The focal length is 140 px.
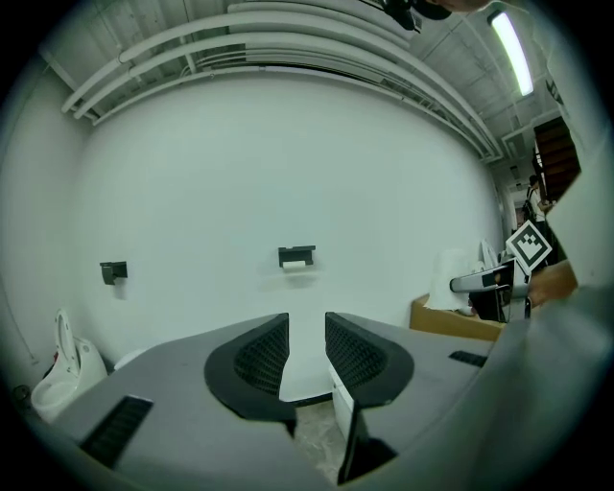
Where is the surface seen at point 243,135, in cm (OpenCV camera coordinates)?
(-40.6, -66.6, 72.7)

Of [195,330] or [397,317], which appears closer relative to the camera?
[195,330]

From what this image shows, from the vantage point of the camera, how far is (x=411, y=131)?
3.381 ft

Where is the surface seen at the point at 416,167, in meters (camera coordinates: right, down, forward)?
(0.943, -0.664, 1.004)

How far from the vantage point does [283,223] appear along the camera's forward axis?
0.762 m

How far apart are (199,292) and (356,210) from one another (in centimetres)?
103.4

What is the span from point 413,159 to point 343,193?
2.739ft

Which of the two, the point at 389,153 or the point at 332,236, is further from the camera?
the point at 389,153

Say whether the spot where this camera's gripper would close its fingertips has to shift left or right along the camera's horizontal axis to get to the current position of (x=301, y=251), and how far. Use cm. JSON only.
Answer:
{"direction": "left", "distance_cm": 4.5}

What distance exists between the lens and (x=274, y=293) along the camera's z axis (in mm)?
746

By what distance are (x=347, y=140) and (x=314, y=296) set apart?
3.452ft

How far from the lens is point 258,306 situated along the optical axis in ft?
2.383

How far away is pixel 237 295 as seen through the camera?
0.705m

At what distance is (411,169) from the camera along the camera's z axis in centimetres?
98.5

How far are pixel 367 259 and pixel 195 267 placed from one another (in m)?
1.007

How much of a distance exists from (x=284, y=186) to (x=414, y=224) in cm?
98.9

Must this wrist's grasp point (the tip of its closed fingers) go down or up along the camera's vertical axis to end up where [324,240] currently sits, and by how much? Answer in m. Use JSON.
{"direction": "up", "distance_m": 0.070}

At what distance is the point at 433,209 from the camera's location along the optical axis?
3.371 ft

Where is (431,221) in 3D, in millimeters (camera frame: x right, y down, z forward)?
(1049, -189, 1015)

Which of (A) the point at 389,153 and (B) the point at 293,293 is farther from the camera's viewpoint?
(A) the point at 389,153

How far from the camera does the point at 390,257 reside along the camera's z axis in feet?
2.969

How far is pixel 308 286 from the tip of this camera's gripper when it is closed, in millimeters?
698

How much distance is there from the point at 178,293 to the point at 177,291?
1.7 cm

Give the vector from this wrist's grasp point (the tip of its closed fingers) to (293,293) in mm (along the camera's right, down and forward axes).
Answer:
(-94, 226, 654)

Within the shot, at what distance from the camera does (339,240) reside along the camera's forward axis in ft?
2.704
